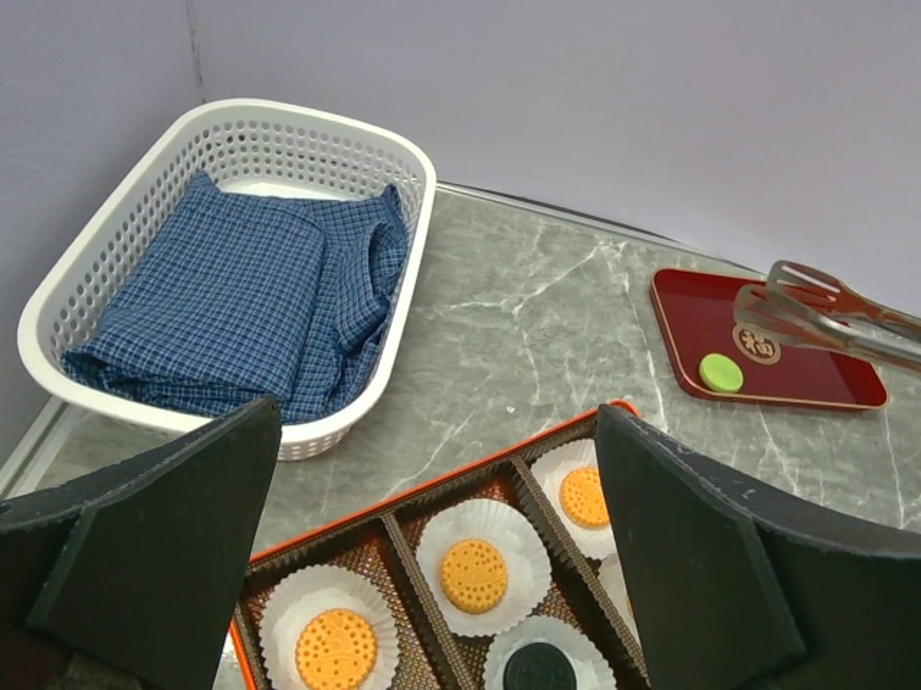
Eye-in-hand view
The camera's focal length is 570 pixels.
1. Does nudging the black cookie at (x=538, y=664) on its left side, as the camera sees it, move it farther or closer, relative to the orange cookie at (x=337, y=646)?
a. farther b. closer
a
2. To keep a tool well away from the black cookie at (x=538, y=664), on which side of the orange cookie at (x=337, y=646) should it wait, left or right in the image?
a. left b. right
a
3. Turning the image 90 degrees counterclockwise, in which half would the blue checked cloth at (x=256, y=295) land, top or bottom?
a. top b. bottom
b
